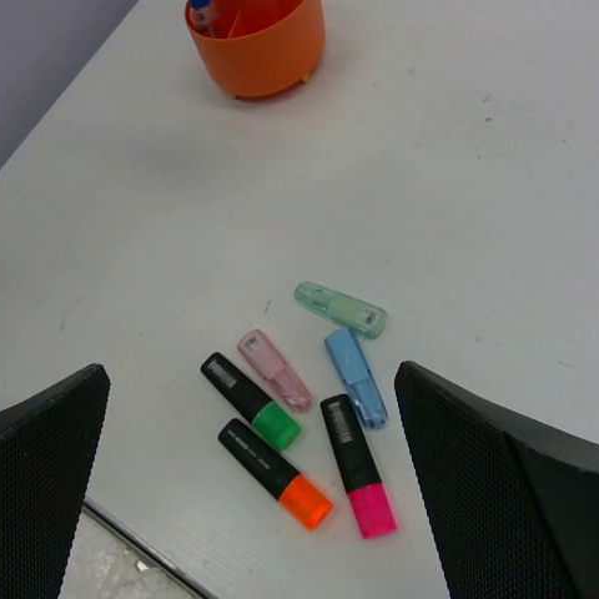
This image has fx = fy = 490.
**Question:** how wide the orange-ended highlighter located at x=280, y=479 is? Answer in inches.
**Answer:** 1.0 inches

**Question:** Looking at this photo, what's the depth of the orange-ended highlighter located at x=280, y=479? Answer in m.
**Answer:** 0.368 metres

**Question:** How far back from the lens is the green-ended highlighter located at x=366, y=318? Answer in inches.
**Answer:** 16.0 inches

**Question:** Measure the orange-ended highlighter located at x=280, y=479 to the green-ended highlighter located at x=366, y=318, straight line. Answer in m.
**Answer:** 0.146 metres

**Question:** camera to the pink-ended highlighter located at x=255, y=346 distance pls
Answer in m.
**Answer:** 0.425 metres

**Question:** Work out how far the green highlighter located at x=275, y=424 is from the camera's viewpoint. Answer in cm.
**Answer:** 38.7 centimetres

